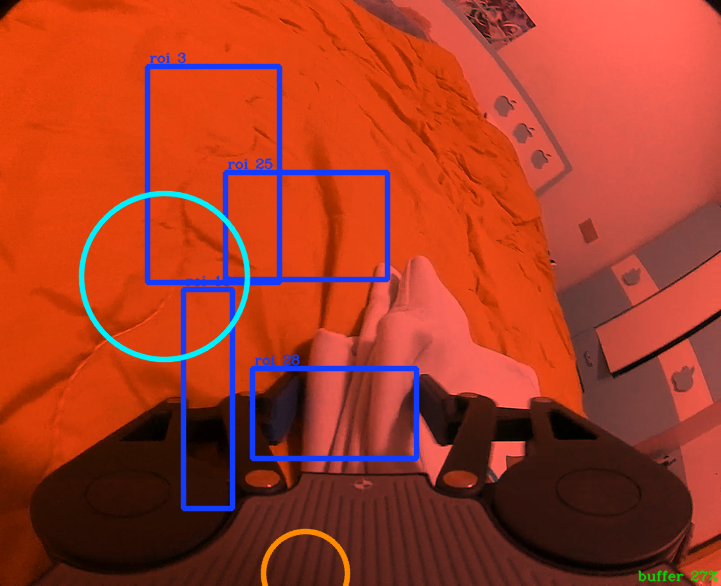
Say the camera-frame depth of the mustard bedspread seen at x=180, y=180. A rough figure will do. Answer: 5 inches.
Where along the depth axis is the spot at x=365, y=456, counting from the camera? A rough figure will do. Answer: 5 inches.
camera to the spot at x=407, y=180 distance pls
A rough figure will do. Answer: 16 inches.
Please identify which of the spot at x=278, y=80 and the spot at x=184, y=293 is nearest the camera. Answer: The spot at x=184, y=293.
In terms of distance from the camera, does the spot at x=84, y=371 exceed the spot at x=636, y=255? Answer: No.
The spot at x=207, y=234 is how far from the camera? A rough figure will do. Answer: 5 inches.
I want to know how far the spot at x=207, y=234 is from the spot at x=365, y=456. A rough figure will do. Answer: 5 inches.
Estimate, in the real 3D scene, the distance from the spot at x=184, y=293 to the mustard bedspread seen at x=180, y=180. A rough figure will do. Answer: 2 inches.
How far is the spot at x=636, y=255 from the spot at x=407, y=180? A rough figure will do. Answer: 87 inches.
